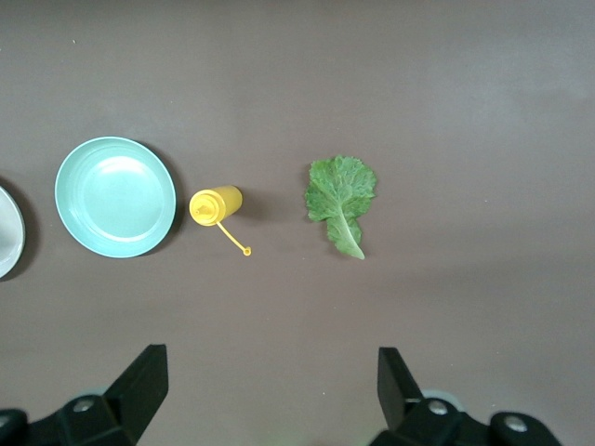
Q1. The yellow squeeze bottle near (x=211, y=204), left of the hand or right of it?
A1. That's left.

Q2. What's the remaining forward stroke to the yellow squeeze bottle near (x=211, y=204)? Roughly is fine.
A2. Roughly 0.30 m.

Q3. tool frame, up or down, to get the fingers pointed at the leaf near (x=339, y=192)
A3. It's up.

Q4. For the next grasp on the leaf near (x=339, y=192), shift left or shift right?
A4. Right.

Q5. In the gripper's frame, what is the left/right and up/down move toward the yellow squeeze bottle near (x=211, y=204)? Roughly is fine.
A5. Move 0.10 m left and 0.05 m up.

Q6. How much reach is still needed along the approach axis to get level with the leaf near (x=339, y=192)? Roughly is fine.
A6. 0.43 m more.

